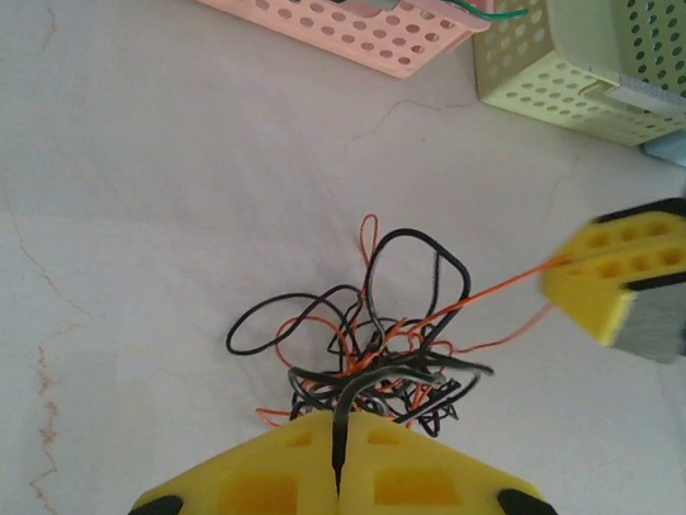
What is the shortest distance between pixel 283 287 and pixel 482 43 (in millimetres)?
251

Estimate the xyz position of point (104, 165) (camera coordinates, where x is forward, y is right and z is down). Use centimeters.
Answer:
(25.9, -12.6, -4.9)

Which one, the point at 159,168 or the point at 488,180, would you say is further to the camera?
the point at 488,180

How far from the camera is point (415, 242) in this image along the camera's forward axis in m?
0.340

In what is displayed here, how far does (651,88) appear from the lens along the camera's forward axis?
1.194 feet

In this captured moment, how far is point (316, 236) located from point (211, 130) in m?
0.089

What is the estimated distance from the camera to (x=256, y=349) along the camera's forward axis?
274 millimetres

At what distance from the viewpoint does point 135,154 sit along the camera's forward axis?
0.267 m

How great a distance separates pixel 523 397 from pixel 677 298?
17.6 centimetres

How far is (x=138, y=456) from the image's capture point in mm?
238

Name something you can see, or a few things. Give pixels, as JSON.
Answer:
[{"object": "black strand", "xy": [351, 395]}]

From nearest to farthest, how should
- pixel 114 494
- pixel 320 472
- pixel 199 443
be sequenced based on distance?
pixel 320 472, pixel 114 494, pixel 199 443

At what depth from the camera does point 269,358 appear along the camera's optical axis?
0.911 ft

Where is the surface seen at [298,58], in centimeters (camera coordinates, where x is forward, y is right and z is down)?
(32.9, -2.9, -13.2)

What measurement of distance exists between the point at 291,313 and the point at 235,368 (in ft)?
0.145

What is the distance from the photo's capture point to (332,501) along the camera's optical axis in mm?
64

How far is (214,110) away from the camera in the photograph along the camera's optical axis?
29.4 centimetres

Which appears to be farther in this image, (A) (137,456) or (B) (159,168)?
(B) (159,168)
